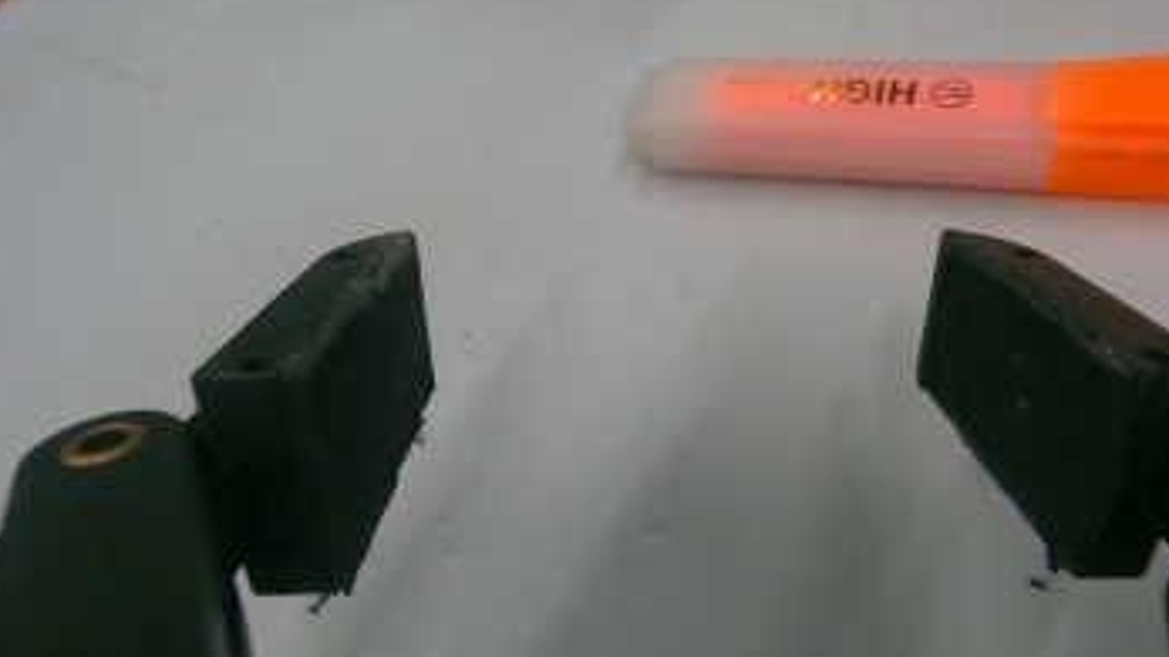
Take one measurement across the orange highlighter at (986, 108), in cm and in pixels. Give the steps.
True span ≈ 2.2 cm
Endpoints: (983, 183), (988, 65)
Span in pixels = √((988 - 983)² + (183 - 65)²) = 118 px
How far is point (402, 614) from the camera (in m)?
0.12
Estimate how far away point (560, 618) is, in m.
0.12
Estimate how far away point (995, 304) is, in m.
0.09
